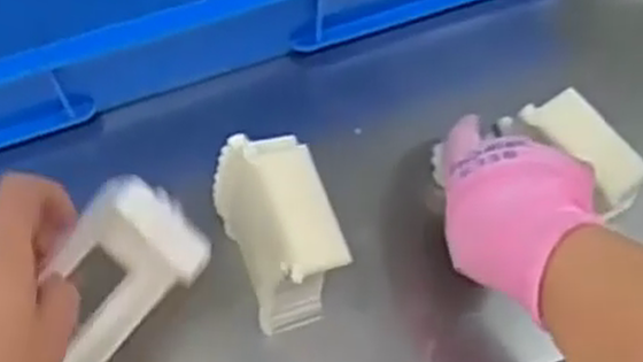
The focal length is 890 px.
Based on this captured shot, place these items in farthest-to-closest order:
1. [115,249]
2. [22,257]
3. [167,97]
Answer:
[167,97]
[115,249]
[22,257]

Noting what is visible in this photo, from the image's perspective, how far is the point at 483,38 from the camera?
2.310 ft

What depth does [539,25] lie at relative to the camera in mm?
707

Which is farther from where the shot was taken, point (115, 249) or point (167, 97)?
point (167, 97)

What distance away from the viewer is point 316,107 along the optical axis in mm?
698

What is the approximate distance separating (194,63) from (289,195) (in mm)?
193

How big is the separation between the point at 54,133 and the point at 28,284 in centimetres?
26.8

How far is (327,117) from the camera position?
705 mm

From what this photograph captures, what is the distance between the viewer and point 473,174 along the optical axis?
1.591 feet

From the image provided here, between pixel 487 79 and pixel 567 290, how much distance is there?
1.151 feet

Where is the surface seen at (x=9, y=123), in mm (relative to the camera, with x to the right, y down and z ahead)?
(-213, -39, 602)

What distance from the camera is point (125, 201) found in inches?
15.63

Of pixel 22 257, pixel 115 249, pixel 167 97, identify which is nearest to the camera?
pixel 22 257

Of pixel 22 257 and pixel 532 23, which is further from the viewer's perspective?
pixel 532 23

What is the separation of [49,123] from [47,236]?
213 millimetres

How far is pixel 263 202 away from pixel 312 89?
221mm

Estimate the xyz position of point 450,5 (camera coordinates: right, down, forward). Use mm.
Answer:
(94, -129, 671)

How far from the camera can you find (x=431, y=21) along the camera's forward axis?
2.239 feet

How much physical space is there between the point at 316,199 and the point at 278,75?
0.21m

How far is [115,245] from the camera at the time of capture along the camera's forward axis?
0.44 m

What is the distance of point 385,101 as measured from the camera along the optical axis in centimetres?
71.2

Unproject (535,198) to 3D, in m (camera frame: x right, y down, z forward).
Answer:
(0.107, 0.009, 0.455)
